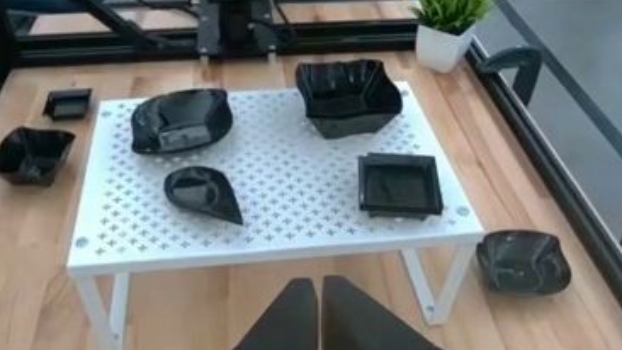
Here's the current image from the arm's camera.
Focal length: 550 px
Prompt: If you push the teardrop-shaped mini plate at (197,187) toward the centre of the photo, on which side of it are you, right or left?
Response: Left.

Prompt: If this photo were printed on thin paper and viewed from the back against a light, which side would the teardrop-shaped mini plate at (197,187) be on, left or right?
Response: Right.

